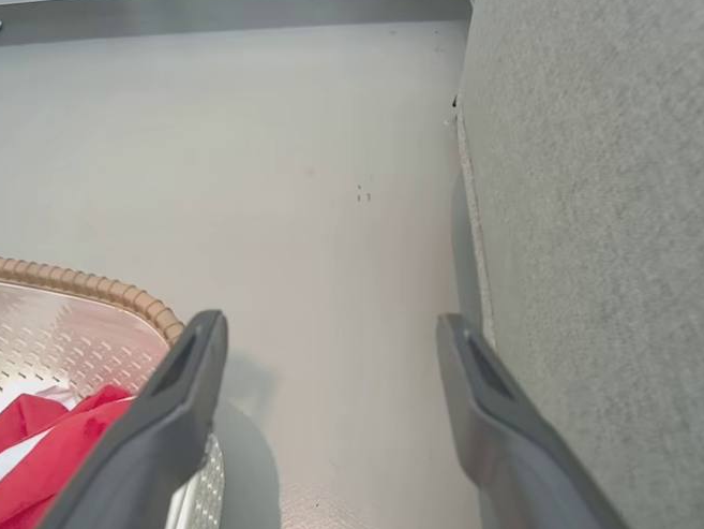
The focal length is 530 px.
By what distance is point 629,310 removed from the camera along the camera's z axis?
0.13 meters

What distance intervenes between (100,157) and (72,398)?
0.26 metres

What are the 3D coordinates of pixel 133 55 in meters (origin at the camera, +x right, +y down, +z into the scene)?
(-0.247, -0.236, 0.582)

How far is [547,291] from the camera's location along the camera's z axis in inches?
6.98

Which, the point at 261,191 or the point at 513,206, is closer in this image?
the point at 513,206

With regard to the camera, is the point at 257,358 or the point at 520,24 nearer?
the point at 520,24

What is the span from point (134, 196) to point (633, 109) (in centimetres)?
42.2

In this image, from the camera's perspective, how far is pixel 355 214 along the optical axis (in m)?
0.45

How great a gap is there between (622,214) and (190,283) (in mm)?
338

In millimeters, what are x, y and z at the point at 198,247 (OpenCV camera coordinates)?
(-127, -14, 430)

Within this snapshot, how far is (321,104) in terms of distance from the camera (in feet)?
1.72

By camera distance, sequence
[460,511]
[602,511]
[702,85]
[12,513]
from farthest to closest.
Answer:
[460,511]
[12,513]
[702,85]
[602,511]

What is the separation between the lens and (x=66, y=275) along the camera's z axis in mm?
239

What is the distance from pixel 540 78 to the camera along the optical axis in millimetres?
194

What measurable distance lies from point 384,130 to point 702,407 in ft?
1.40

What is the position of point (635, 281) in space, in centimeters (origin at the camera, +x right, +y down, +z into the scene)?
(6.7, 0.4, 12.9)

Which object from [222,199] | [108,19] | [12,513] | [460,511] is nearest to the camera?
[12,513]

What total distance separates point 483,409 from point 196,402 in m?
0.04

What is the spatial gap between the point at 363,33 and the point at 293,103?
0.13 m

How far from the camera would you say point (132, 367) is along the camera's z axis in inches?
11.32

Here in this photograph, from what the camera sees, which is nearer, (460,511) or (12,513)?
(12,513)

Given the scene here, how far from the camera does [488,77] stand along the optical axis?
10.24 inches

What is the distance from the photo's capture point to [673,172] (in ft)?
0.39
